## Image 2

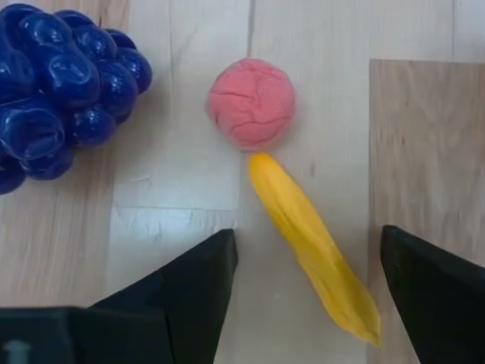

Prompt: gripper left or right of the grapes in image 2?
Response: right

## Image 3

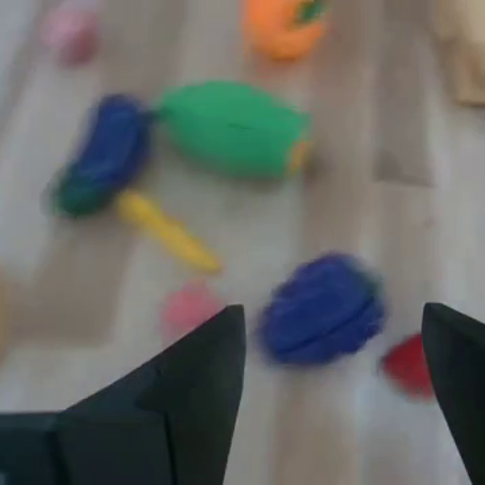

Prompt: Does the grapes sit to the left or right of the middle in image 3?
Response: right

